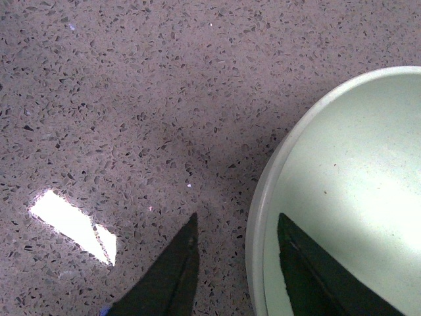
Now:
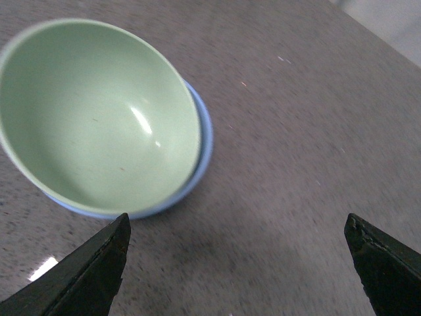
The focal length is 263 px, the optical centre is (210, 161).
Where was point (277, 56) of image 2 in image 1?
out of view
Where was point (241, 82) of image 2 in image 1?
out of view
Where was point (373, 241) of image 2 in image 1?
on the gripper
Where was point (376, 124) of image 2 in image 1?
out of view
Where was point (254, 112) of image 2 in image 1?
out of view
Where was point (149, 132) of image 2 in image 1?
out of view
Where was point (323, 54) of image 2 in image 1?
out of view
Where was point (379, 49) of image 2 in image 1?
out of view
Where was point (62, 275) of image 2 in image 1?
on the gripper
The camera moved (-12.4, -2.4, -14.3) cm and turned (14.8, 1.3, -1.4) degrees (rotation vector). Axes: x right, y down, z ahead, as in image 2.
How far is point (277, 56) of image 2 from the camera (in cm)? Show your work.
Same point in image 1: out of view, so can't triangulate
Depth by eye ~ 36.0 cm
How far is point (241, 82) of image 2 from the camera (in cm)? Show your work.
Same point in image 1: out of view, so can't triangulate
Depth by eye ~ 32.4 cm
